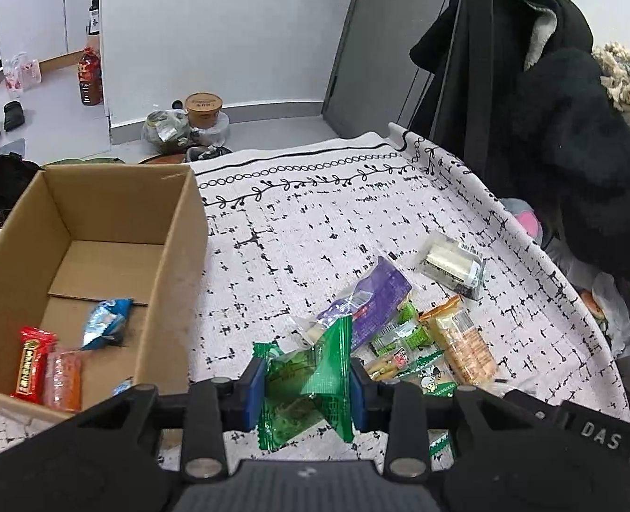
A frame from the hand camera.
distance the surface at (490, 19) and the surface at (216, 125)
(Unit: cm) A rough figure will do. 106 cm
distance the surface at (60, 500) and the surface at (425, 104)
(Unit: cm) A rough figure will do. 74 cm
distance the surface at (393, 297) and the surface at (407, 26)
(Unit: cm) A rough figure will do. 108 cm
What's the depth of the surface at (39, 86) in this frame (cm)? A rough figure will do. 139 cm
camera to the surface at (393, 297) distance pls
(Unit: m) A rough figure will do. 0.31 m
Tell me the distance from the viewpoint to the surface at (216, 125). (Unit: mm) 1186 mm
